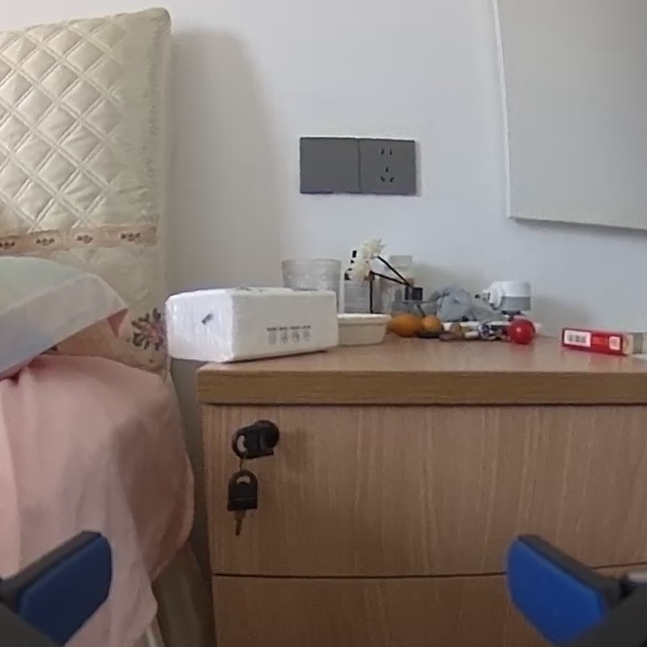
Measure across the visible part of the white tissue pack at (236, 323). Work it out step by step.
Physical size ≈ 15.9 cm
Edges: (167, 328), (336, 318)
Size in the image = sqrt((336 - 167)^2 + (328 - 318)^2) = 169 px
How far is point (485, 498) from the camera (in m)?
0.481
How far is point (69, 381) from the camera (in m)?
0.531
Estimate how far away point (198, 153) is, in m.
0.867
